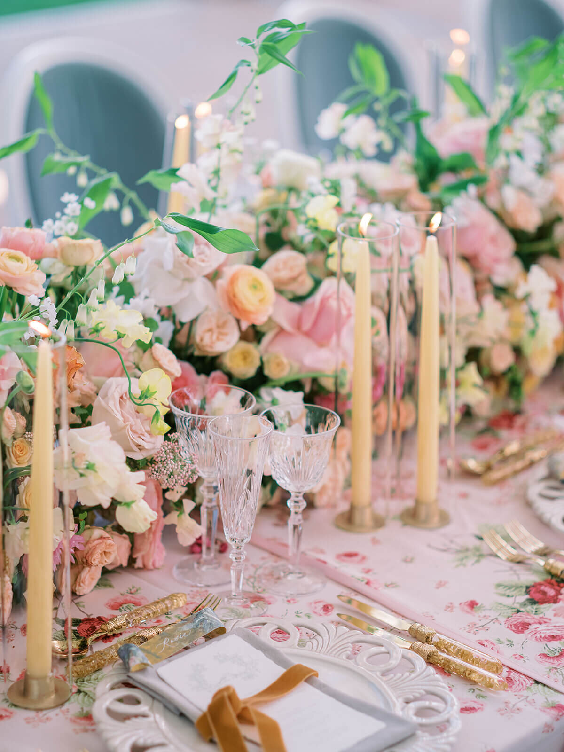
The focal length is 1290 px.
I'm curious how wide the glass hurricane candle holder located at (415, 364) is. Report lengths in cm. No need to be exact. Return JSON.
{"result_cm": 7}
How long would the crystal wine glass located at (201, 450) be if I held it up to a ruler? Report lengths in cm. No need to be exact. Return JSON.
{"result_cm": 19}
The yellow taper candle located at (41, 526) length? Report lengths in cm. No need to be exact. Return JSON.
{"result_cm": 26}
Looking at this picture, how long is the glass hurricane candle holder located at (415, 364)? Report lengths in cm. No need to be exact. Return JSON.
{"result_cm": 34}
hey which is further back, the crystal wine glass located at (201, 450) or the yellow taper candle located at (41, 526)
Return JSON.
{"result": "crystal wine glass"}
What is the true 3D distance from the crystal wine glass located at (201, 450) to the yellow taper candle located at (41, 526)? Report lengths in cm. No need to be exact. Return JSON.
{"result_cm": 21}
